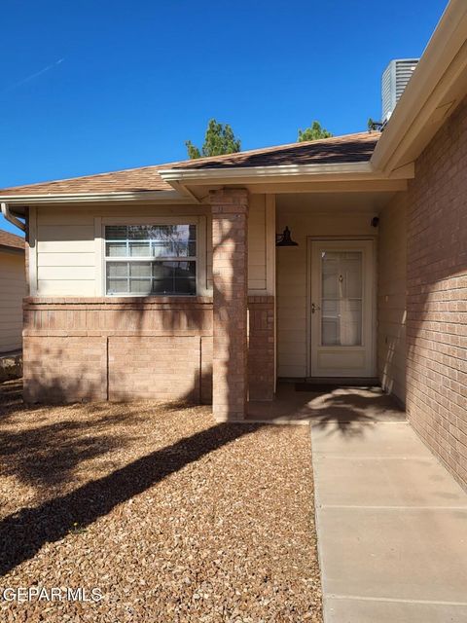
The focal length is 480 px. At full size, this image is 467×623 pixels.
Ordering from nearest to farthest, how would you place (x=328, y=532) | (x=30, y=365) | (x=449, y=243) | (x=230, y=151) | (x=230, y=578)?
1. (x=230, y=578)
2. (x=328, y=532)
3. (x=449, y=243)
4. (x=30, y=365)
5. (x=230, y=151)

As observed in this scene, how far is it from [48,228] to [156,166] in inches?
88.6

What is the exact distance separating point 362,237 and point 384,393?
2.67 metres

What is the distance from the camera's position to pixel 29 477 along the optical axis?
13.8 feet

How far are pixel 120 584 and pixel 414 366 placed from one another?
389cm

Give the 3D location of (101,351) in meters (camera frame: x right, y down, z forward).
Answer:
(-1.99, 0.61, 7.21)

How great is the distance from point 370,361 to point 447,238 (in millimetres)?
4285

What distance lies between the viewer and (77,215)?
23.9 ft

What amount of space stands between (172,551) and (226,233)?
3743mm

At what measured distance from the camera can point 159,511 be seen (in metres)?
3.44

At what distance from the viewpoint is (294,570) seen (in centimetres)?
267

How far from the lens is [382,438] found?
5.09m

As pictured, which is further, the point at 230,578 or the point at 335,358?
the point at 335,358

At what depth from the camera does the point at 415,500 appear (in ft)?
11.7

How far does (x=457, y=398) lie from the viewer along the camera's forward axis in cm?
385

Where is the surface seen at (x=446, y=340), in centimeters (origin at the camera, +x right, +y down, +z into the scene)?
(185, 25, 417)

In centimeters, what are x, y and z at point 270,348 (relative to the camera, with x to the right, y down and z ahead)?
(52, 52, 664)

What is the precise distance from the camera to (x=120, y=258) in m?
7.23

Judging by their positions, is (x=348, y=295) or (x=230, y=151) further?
(x=230, y=151)

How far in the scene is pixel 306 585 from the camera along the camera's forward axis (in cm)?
253

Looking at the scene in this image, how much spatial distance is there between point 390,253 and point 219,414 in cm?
349

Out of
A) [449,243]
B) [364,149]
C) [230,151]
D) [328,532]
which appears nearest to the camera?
[328,532]

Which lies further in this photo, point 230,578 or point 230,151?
point 230,151
